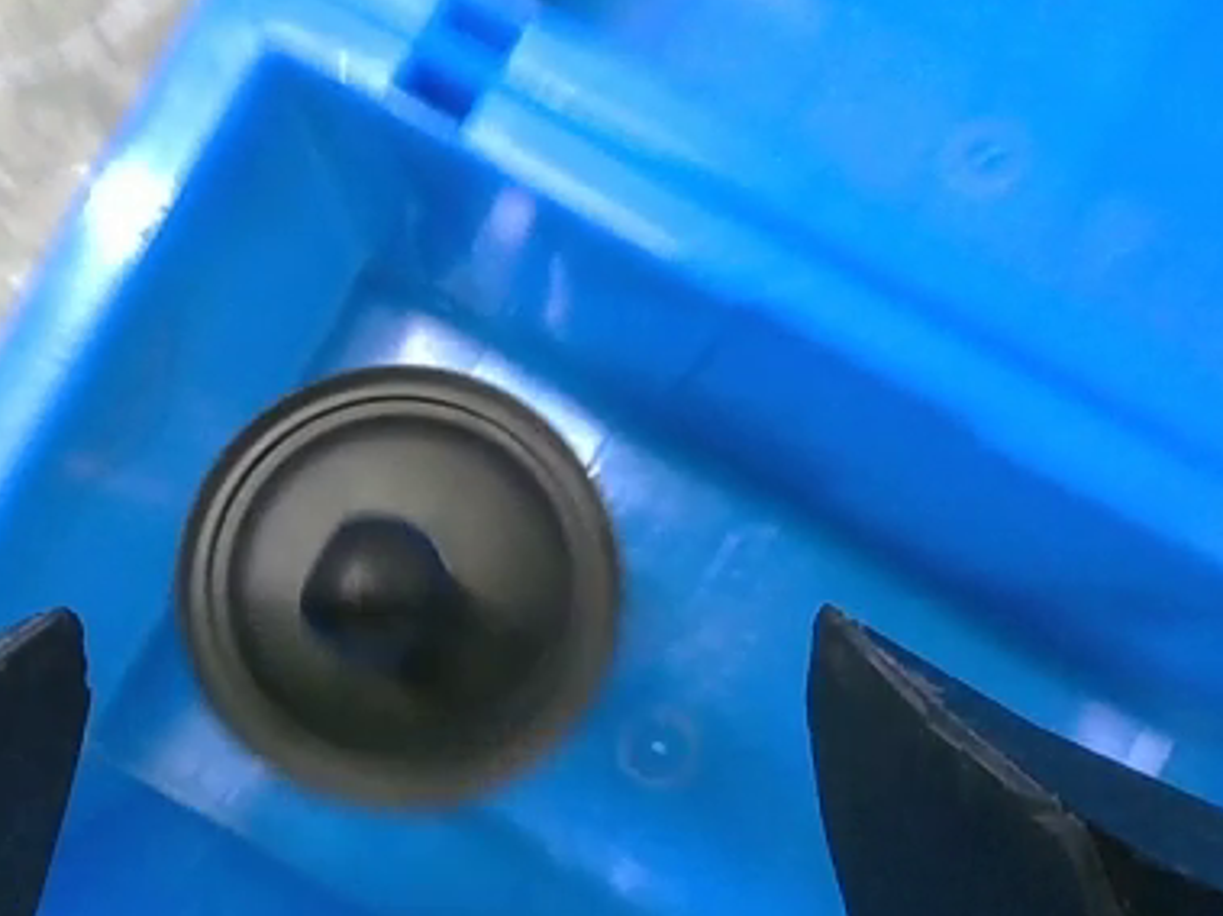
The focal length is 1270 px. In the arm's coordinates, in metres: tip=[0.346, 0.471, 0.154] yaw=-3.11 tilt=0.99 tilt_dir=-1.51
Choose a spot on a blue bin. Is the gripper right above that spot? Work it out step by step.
Blue bin: pixel (943, 140)
Where the gripper would land: (452, 646)
Error right in the picture ≈ 0.102 m
Error up in the picture ≈ 0.114 m
Picture right, in the arm's axes = (cos(yaw), sin(yaw)) = (cos(-3.11), sin(-3.11)) = (-1.000, -0.032)
Picture up, in the arm's axes = (-sin(yaw), cos(yaw)) = (0.032, -1.000)
Move = error right × picture right + error up × picture up = 0.102 × (-1.000, -0.032) + 0.114 × (0.032, -1.000) = (-0.098, -0.117) m
New position = tip + move = (0.346, 0.471) + (-0.098, -0.117) = (0.248, 0.354) m
Distance to move = √((-0.098)² + (-0.117)²) = 0.153 m
Lined up (within 0.02 m)? 0.153 ≥ 0.02, so no
